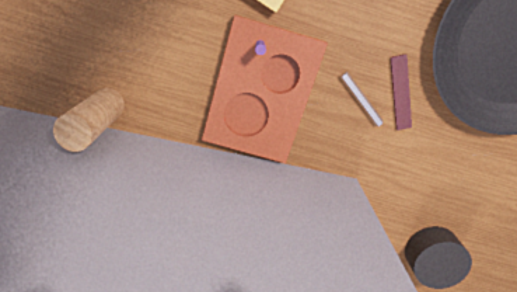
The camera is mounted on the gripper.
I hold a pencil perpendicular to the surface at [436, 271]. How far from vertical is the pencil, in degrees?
0

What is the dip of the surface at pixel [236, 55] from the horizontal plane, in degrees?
0

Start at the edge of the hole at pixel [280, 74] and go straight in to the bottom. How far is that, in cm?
1.0

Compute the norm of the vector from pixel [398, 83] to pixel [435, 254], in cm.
16.4

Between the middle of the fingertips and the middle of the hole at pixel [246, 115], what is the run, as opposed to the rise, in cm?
1.9

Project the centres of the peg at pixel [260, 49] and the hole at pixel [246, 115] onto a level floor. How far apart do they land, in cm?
6.0

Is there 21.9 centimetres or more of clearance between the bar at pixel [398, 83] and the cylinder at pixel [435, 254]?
no

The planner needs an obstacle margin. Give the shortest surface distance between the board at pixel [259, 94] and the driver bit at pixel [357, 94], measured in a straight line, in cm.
2.1

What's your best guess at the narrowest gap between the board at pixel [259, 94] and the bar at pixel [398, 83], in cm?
5.7

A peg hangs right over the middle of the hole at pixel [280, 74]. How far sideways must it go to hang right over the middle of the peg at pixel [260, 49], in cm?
2.9

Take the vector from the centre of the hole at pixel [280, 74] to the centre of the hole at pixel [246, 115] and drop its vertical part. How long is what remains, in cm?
4.5

